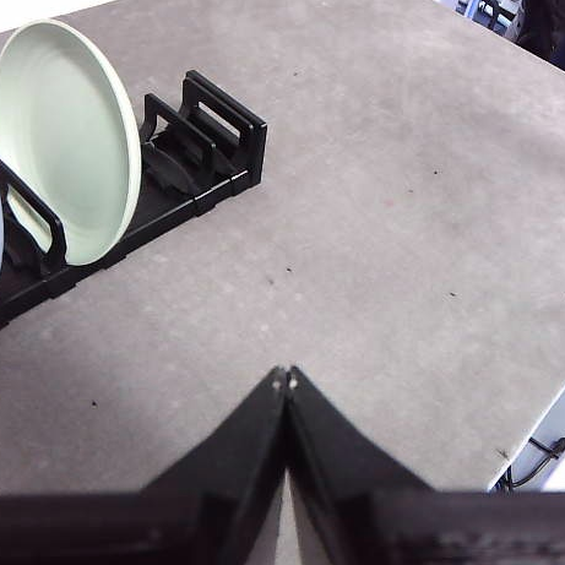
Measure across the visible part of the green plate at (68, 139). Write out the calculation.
Physical span ~ 19.1 cm
Edge pixels: (6, 41), (128, 221)
Span in the image = sqrt((128 - 6)**2 + (221 - 41)**2) = 217 px
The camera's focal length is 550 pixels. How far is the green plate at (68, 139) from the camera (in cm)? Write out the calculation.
Distance = focal length * physical span / span in the image = 550 * 19.1 / 217 = 48.4 cm
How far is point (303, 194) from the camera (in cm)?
61.8
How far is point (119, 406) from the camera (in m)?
0.44
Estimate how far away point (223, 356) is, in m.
0.47
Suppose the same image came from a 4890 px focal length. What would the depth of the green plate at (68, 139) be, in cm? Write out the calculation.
Distance = focal length * physical span / span in the image = 4890 * 19.1 / 217 = 430.4 cm
